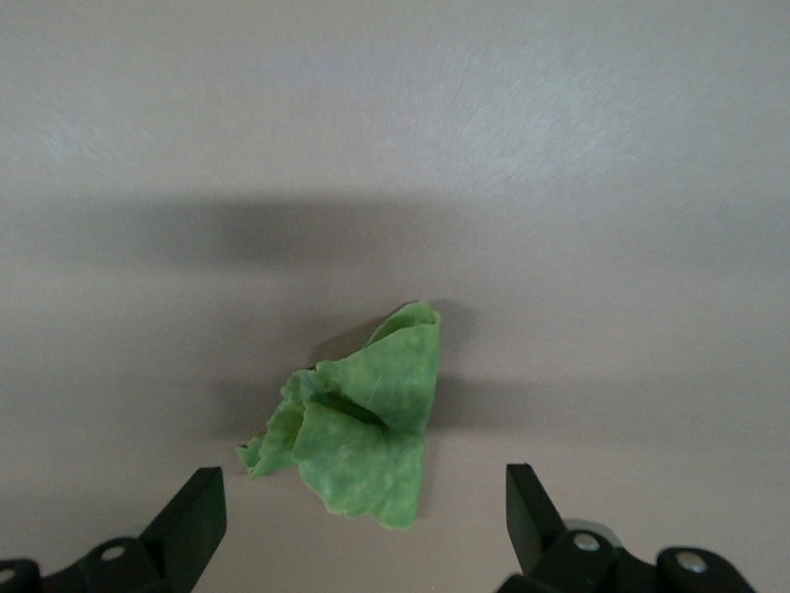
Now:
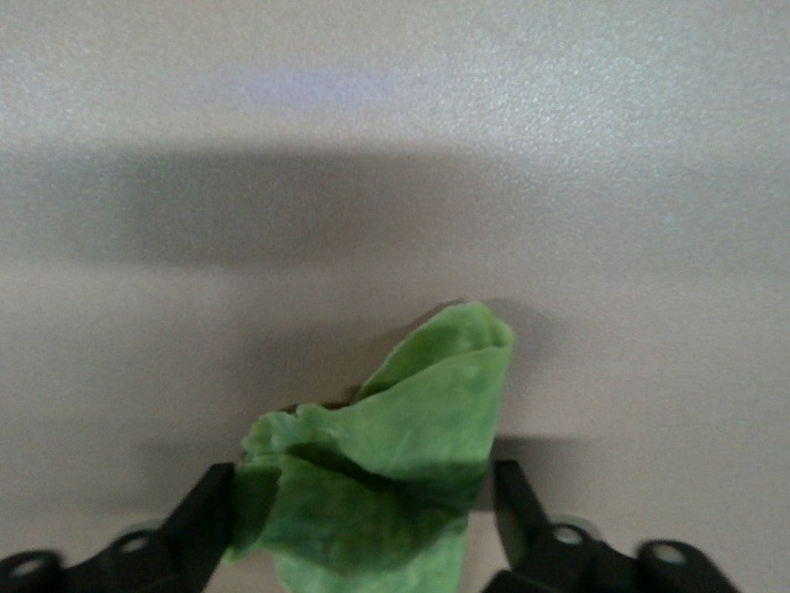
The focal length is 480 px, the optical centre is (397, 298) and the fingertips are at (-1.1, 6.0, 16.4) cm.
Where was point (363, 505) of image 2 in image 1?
[355, 429]
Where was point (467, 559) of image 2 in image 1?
[425, 470]
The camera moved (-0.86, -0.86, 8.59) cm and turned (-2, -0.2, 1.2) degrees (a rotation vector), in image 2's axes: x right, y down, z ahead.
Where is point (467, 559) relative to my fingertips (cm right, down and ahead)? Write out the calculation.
In image 1: (425, 470)
Lens distortion: small
Without the rotation = (425, 470) rotated by (2, 0.2, -1.2) degrees = (430, 451)
Disparity in y = 451 - 559 = -108 px
Pixels from centre = 451 - 298 = 153 px
Depth = (focal length * move down - pixels from centre * move ahead) / disparity = (480 * (-0.86) - 153 * 8.59) / (-108) = (-412.8 - 1314.27) / (-108) = -1727.07 / (-108) = 16.0 cm
Right of the camera = (x - centre x) * depth / focal length = (467 - 397) * 16.0 / 480 = 2.3 cm
Down from the camera = (y - centre y) * depth / focal length = (559 - 298) * 16.0 / 480 = 8.7 cm
Offset = (right, down, depth) - fingertips = (2.3, 8.7, 16.0) - (-1.1, 6.0, 16.4) = (3.4, 2.7, -0.4) cm
Between the fingers? no
